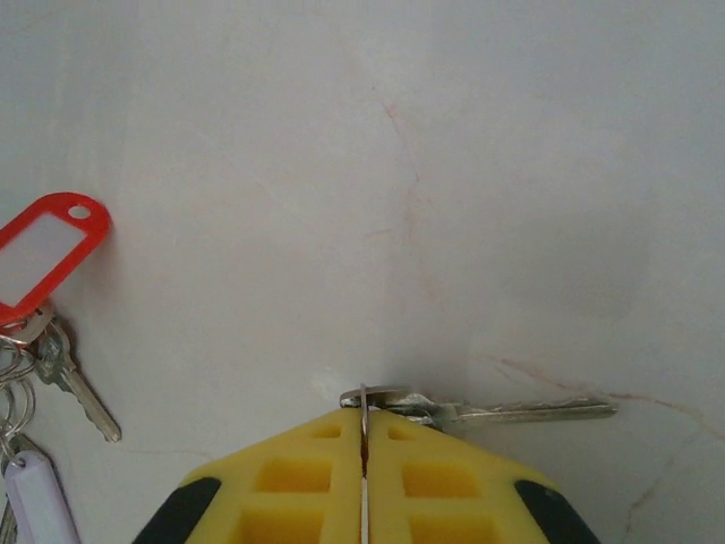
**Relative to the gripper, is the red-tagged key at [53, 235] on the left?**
yes

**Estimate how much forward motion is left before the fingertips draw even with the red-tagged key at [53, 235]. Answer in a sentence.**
The fingertips would draw level with the red-tagged key at [53, 235] after a forward move of 5.8 centimeters.

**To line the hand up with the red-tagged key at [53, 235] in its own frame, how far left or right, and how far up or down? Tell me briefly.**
Shift 9.7 centimeters left and 2.1 centimeters up.

